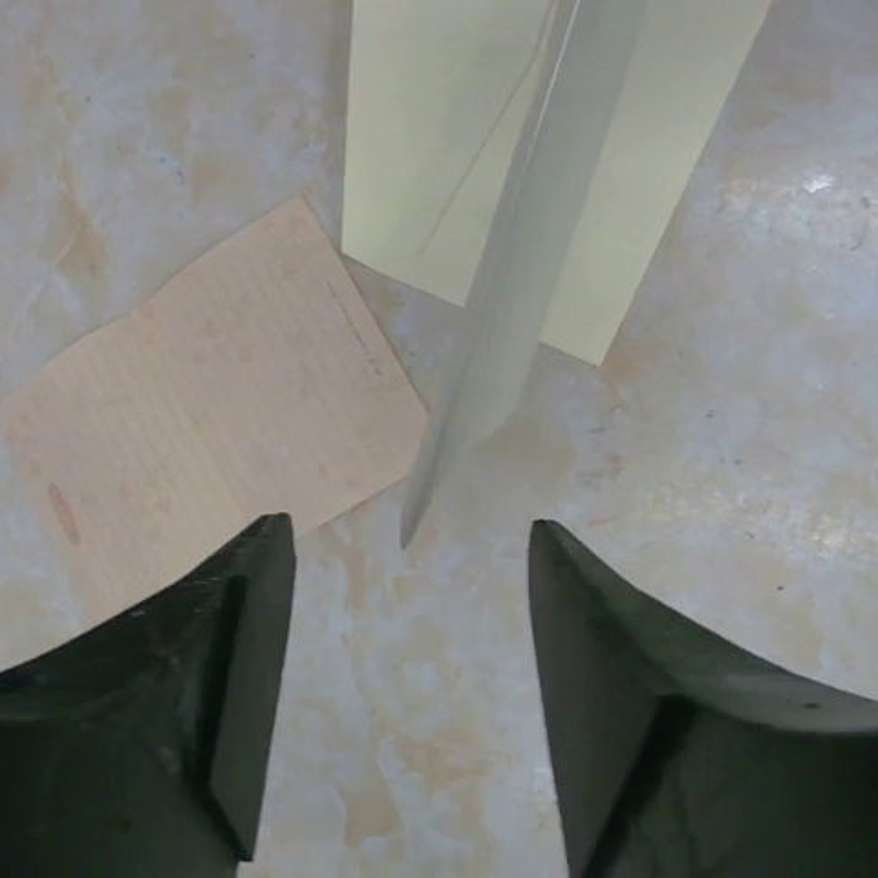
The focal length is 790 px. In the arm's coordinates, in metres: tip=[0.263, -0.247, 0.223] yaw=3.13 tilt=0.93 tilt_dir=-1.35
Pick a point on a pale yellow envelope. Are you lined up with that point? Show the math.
Pale yellow envelope: at (441, 53)
Where the gripper would land if it went straight down: (538, 497)
Offset right in the picture ≈ -0.042 m
Offset up in the picture ≈ 0.199 m
Picture right, in the arm's axes = (cos(yaw), sin(yaw)) = (cos(3.13), sin(3.13)) = (-1.000, 0.012)
Picture up, in the arm's axes = (-sin(yaw), cos(yaw)) = (-0.012, -1.000)
Move = offset right * picture right + offset up * picture up = -0.042 * (-1.000, 0.012) + 0.199 * (-0.012, -1.000) = (0.040, -0.200) m
Goal = tip + move = (0.263, -0.247) + (0.040, -0.200) = (0.303, -0.447) m
Length of the move = sqrt(0.040^2 + (-0.200)^2) = 0.204 m
Lined up (within 0.02 m)? 0.204 >= 0.02, so no
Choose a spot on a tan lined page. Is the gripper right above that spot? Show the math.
Tan lined page: at (227, 410)
Where the gripper would land if it went straight down: (538, 497)
Offset right in the picture ≈ -0.146 m
Offset up in the picture ≈ 0.039 m
Picture right, in the arm's axes = (cos(yaw), sin(yaw)) = (cos(3.13), sin(3.13)) = (-1.000, 0.012)
Picture up, in the arm's axes = (-sin(yaw), cos(yaw)) = (-0.012, -1.000)
Move = offset right * picture right + offset up * picture up = -0.146 * (-1.000, 0.012) + 0.039 * (-0.012, -1.000) = (0.146, -0.041) m
Goal = tip + move = (0.263, -0.247) + (0.146, -0.041) = (0.409, -0.288) m
Length of the move = sqrt(0.146^2 + (-0.041)^2) = 0.152 m
Lined up (within 0.02 m)? 0.152 >= 0.02, so no
